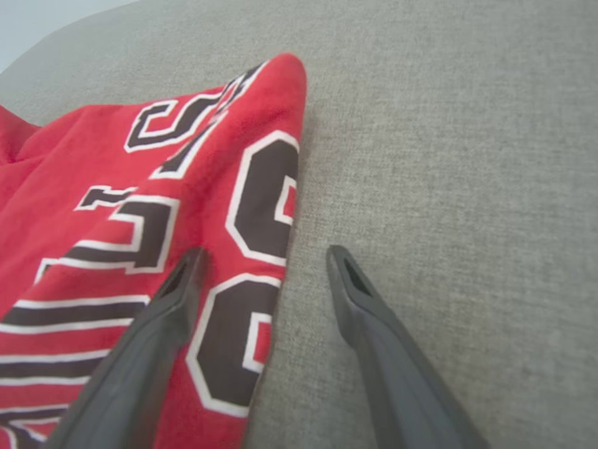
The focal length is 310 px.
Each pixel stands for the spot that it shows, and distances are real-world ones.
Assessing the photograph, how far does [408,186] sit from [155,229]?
8.5cm

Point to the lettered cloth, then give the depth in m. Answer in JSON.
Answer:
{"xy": [139, 237], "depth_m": 0.092}

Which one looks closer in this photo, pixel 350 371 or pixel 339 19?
pixel 350 371

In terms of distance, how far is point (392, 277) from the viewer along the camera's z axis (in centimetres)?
9.3

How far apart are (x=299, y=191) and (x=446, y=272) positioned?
0.059 meters

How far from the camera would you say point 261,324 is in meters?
0.093

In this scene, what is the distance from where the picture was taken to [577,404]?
0.067 metres

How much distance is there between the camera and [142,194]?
0.093m

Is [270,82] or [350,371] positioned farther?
[270,82]

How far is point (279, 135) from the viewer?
107 millimetres

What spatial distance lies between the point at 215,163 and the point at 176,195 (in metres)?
0.017

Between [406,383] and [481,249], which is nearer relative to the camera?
[406,383]

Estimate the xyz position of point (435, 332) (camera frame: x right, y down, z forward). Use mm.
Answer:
(37, 29, 83)

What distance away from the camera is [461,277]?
0.087 meters

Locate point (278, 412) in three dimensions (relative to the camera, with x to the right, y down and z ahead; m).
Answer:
(-0.006, 0.055, 0.084)

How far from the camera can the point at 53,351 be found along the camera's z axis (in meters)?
0.086

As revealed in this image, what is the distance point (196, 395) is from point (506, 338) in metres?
0.085

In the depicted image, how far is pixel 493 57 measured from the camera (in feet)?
0.411
